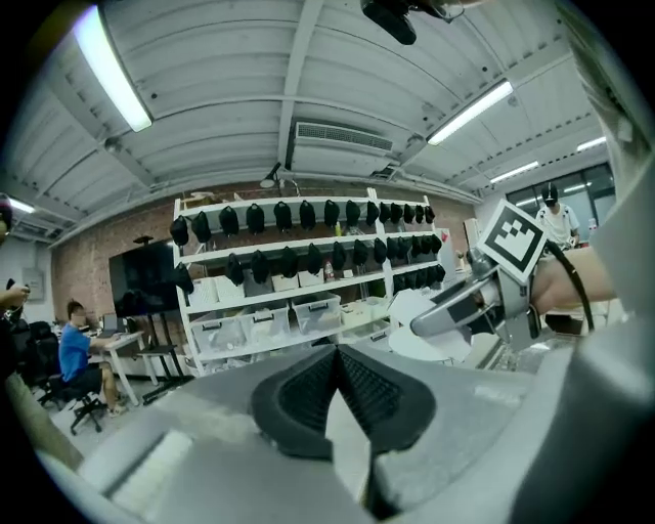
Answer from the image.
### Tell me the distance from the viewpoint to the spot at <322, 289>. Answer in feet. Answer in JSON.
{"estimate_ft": 4.6}

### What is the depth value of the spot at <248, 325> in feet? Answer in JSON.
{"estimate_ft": 3.7}

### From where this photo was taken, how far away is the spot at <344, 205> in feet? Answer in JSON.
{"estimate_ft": 5.2}

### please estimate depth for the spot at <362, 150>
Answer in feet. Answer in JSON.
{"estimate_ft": 5.6}

